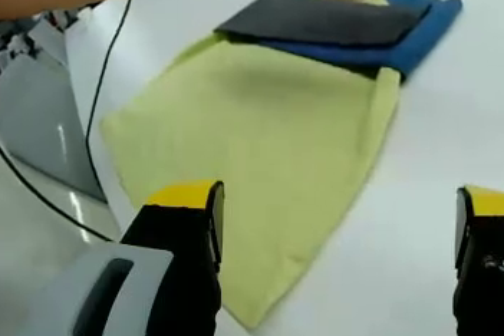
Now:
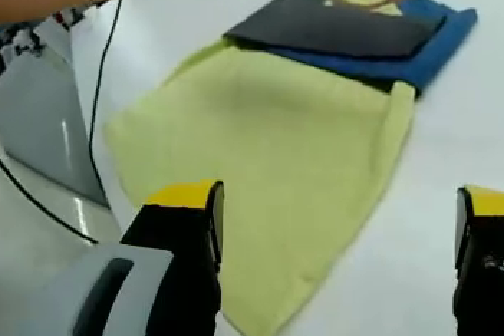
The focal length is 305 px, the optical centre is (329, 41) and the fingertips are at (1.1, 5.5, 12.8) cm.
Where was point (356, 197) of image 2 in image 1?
[344, 179]
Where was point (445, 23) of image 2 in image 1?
[430, 11]
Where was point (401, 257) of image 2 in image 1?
[388, 238]
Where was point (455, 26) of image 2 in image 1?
[440, 14]
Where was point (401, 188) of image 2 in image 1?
[387, 169]
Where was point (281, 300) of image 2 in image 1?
[270, 279]
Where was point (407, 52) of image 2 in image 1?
[392, 40]
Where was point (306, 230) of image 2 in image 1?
[296, 213]
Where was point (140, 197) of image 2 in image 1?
[139, 196]
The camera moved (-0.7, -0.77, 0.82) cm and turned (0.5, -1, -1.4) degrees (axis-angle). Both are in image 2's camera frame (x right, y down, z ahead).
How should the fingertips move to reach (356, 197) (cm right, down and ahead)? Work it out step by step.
In image 1: (344, 179)
Lens distortion: too large to triangulate
Depth by eye: about 18.4 cm
Right of the camera: about 1.8 cm
Down from the camera: about 10.4 cm
From the fingertips = (right, down, depth) - fingertips = (1.8, 10.4, 18.4) - (1.1, 5.5, 12.8) = (0.7, 4.9, 5.6) cm
Would the fingertips close on that exact spot? no
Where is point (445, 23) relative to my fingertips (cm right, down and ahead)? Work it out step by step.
In image 1: (430, 11)
Lens distortion: small
Corrected for the turn = (430, 11) rotated by (-0.5, 1, 1.4) degrees = (437, 16)
Disparity in x = 437 - 445 = -8 px, too small to triangulate
Depth by eye: about 32.7 cm
Right of the camera: about 13.2 cm
Down from the camera: about -2.1 cm
From the fingertips = (right, down, depth) - fingertips = (13.2, -2.1, 32.7) - (1.1, 5.5, 12.8) = (12.1, -7.6, 19.9) cm
Would the fingertips close on that exact spot? no
